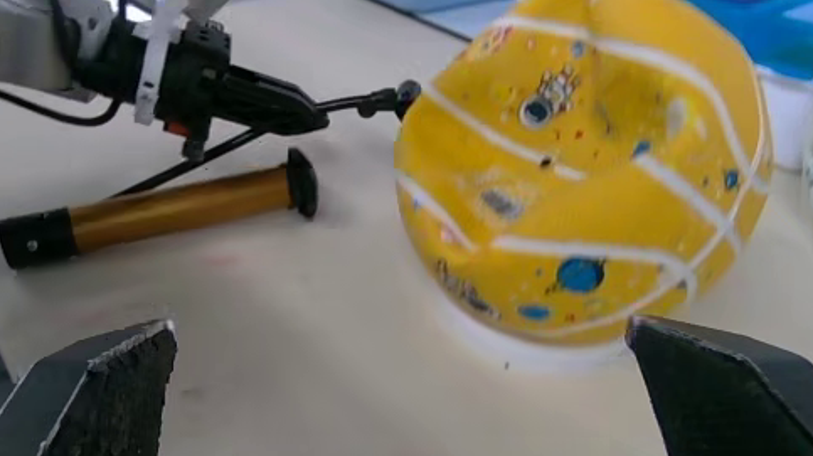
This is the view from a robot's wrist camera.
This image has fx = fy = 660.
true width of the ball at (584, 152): 0.158 m
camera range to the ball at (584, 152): 0.308 m
